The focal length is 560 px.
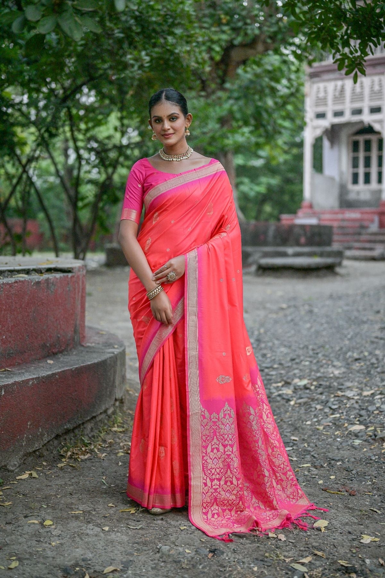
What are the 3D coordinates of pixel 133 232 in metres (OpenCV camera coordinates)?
(-0.26, -0.24, 2.45)

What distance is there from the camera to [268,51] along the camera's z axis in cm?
867

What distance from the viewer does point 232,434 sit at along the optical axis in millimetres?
2402

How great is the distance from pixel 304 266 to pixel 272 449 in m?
8.60

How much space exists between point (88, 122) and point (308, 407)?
594 cm

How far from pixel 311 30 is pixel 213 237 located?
5.31 feet

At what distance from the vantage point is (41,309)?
3.05m

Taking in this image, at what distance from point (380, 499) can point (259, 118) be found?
23.8 feet

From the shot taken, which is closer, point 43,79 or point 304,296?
point 43,79

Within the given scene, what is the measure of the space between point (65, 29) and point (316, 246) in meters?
10.9

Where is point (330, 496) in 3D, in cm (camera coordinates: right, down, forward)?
(66, 99, 268)

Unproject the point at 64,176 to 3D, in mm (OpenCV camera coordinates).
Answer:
(-3519, -3079, 15492)

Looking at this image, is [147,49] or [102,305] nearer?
[147,49]

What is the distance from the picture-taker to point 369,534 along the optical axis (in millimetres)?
2279

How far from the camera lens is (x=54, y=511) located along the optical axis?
2414mm

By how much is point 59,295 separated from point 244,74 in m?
6.29

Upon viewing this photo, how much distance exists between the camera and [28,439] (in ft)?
9.15

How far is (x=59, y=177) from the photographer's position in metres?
8.77

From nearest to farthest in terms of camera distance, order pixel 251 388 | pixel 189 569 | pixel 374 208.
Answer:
pixel 189 569, pixel 251 388, pixel 374 208

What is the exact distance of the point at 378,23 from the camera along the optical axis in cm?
292

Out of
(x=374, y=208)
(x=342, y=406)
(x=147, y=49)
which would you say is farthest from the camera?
(x=374, y=208)

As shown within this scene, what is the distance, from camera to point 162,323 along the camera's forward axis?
2422mm
